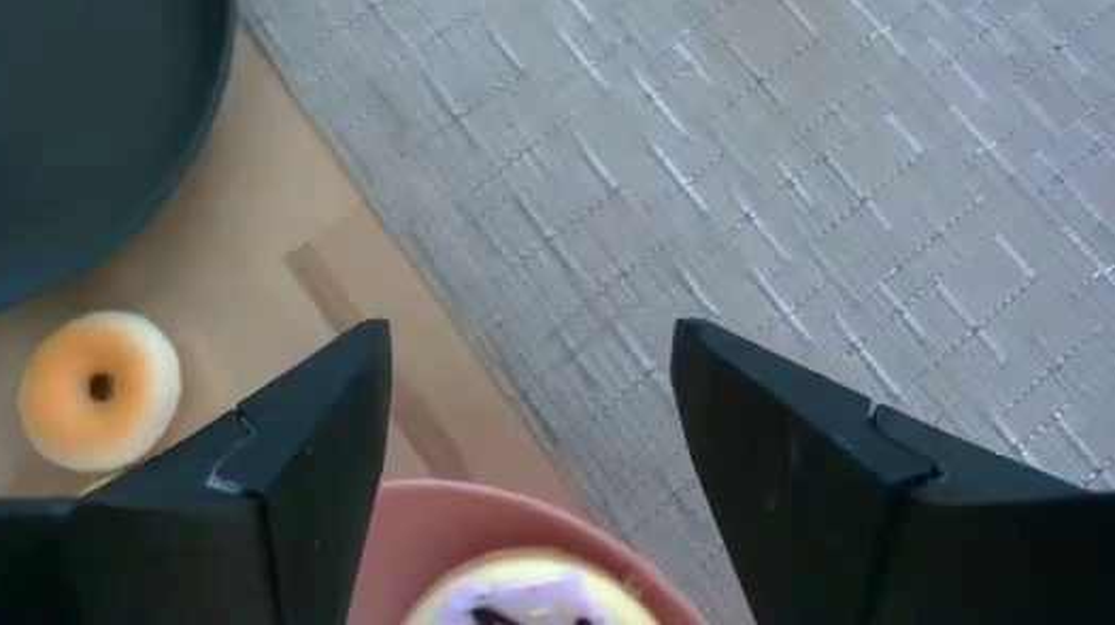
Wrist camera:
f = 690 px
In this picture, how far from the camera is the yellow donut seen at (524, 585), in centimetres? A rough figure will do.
Looks like 18cm.
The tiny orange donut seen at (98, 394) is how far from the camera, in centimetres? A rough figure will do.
It's roughly 22cm from the lens.
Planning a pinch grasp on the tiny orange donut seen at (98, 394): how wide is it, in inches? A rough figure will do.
2in, roughly.
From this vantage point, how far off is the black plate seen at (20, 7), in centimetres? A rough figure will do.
Roughly 25cm.
